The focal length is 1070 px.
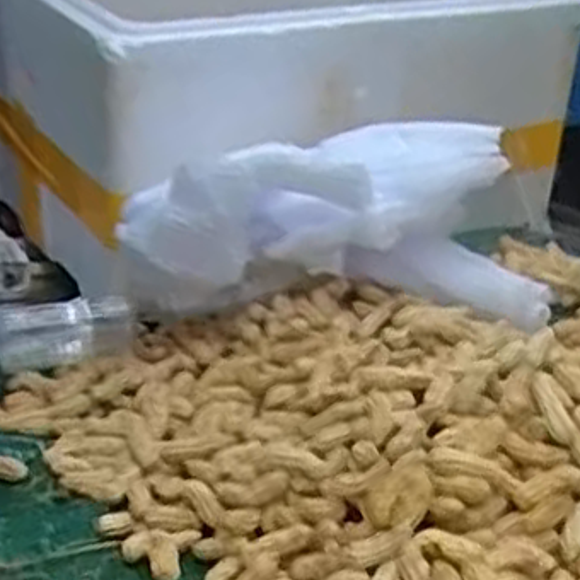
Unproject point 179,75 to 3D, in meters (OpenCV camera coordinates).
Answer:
(-0.106, -0.207, 1.026)

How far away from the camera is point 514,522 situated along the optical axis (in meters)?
0.66

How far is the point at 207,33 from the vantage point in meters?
1.01

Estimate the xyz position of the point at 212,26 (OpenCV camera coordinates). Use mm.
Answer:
(-75, -253, 1016)

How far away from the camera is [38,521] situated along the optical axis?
748mm

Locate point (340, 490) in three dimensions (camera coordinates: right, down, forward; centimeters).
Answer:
(3.2, 12.7, 68.9)

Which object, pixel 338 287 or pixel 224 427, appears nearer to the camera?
pixel 224 427

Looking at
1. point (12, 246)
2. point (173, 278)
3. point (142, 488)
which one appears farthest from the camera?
point (12, 246)

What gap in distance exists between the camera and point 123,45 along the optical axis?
3.179 ft

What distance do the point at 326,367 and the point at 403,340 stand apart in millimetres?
69

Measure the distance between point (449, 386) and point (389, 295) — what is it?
0.19 metres

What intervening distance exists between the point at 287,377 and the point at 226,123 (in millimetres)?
379

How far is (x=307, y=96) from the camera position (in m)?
1.11

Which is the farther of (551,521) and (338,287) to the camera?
(338,287)

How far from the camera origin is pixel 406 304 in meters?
0.86

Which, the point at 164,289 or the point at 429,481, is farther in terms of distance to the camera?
the point at 164,289

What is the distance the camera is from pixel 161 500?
0.75 m

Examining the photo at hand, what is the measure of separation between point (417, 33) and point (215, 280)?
0.40 metres

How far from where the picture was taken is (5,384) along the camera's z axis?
3.034ft

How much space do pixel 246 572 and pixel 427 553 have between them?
113 mm

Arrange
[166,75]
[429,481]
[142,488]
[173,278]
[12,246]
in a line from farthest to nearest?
[12,246]
[166,75]
[173,278]
[142,488]
[429,481]

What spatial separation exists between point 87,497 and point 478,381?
0.29 metres

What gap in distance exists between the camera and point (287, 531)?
681mm
